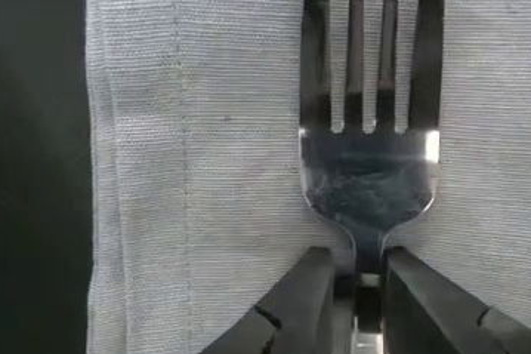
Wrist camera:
If the camera pans left, will the fork at pixel (367, 171) drift toward the middle of the frame?
no
Which side edge of the image, left or right, would the fork at pixel (367, 171) reach if pushed sideways along the longest route out?
left
